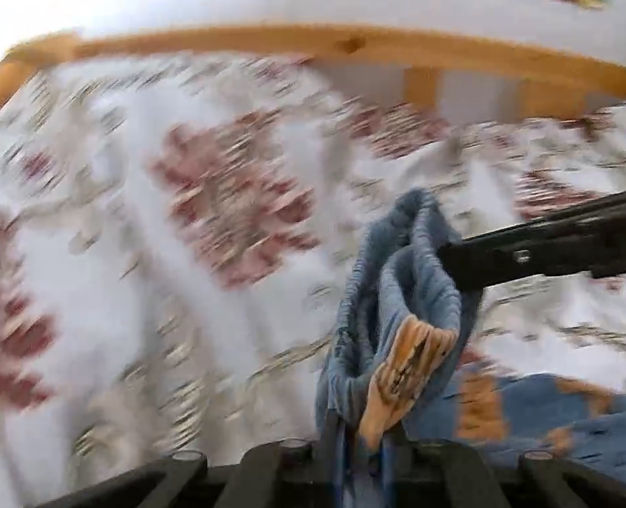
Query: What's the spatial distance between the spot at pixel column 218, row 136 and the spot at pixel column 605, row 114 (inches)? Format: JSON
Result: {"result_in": 23}
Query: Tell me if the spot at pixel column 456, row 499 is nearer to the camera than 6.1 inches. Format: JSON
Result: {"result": true}
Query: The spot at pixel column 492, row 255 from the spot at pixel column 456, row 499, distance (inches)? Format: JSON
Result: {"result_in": 5}
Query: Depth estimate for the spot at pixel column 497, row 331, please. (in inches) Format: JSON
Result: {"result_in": 16}
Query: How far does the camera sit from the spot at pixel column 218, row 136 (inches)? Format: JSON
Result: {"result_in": 18}
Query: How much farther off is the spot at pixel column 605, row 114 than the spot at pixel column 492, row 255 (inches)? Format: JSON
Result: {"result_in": 18}
